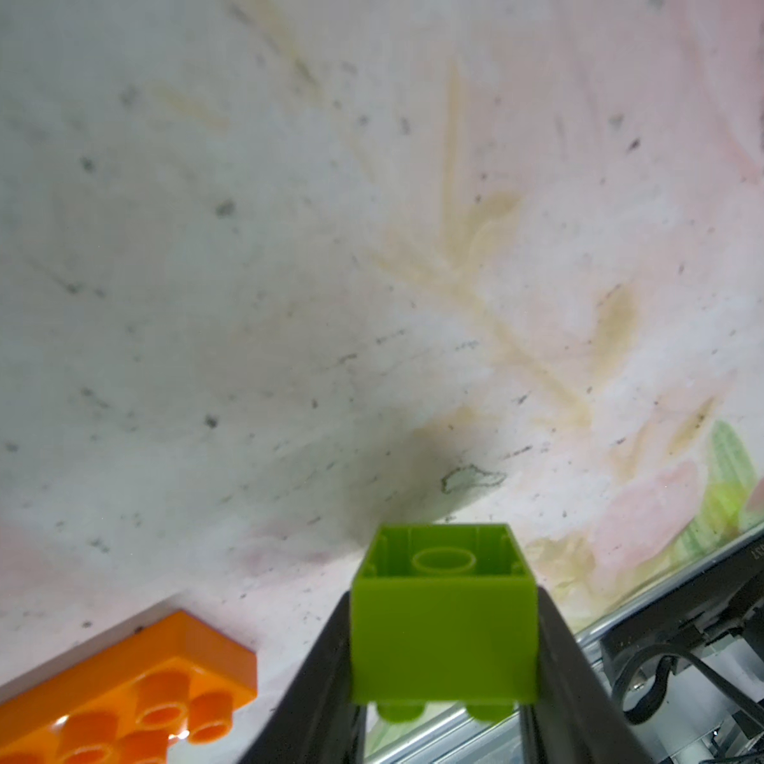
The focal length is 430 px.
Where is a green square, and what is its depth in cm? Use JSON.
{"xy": [444, 629], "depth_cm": 7.2}
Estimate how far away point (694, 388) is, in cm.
12.2
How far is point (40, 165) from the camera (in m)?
0.048
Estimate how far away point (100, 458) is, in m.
0.069
